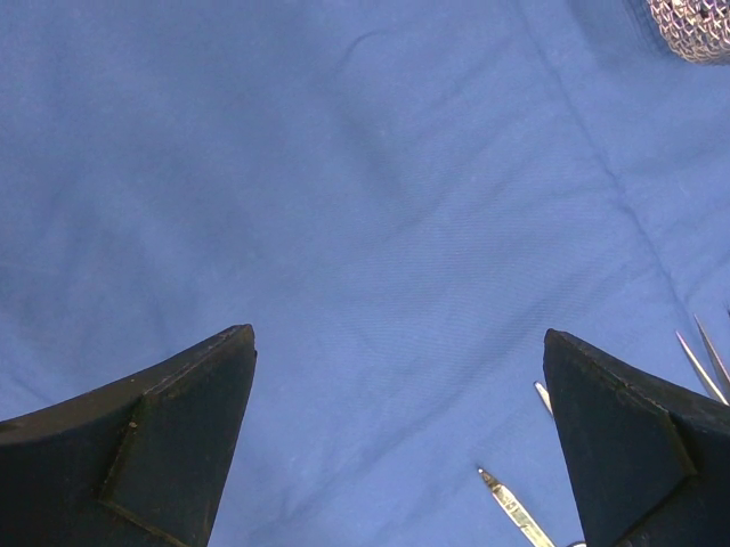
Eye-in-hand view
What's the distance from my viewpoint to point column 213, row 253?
26.0 cm from the camera.
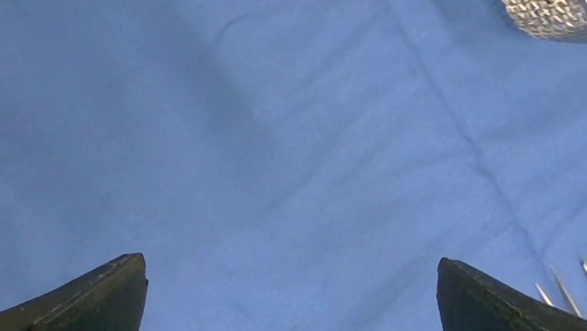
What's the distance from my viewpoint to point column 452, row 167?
29.4 cm from the camera.
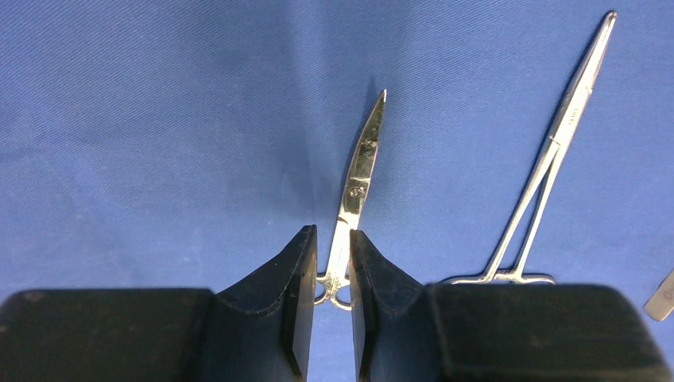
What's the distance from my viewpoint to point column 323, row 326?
21.6 cm from the camera.
